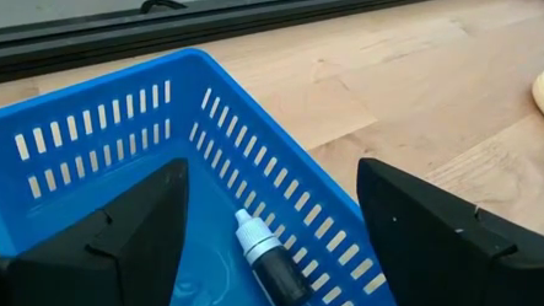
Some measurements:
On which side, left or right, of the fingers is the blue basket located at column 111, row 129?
left
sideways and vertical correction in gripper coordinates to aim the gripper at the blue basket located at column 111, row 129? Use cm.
left by 7.0 cm, then down by 2.2 cm
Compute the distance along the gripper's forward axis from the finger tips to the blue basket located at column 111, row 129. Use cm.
approx. 7.8 cm
